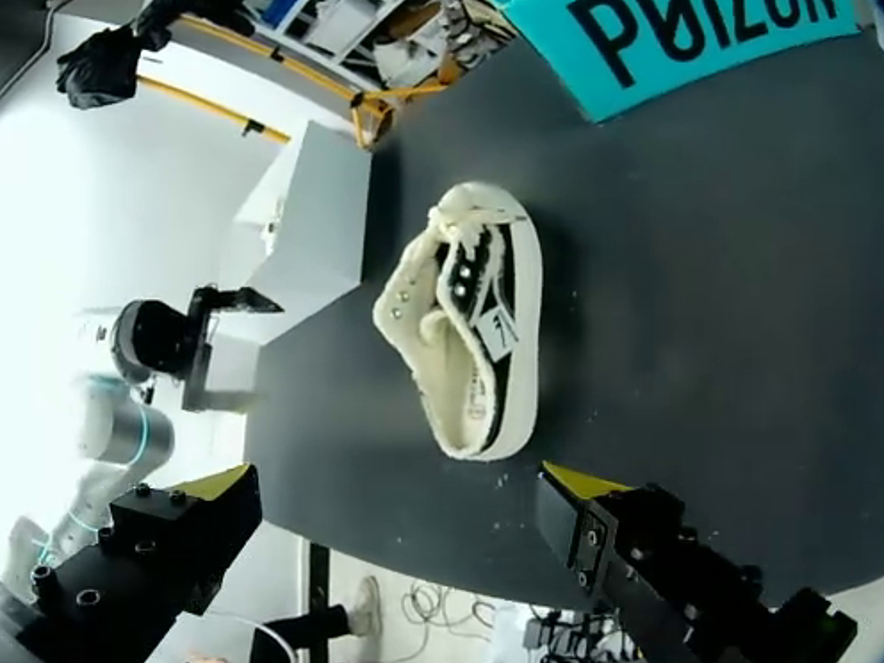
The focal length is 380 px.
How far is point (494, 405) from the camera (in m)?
0.260
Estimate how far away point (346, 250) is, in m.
0.542
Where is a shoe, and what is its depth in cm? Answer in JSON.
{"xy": [469, 318], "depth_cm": 26.1}
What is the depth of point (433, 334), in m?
0.300
